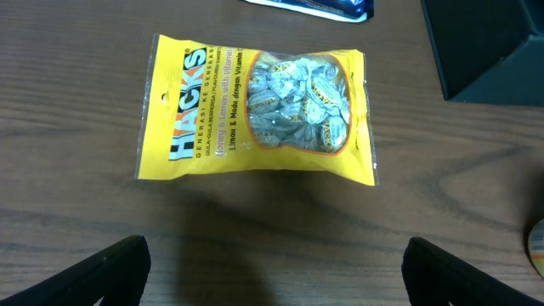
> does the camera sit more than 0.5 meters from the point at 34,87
no
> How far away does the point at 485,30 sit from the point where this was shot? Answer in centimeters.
20.3 centimeters
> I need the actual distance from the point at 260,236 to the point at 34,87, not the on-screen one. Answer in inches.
8.3 inches
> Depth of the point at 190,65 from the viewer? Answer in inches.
8.2 inches
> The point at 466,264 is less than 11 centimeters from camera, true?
yes
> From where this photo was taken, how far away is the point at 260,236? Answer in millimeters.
191 millimeters
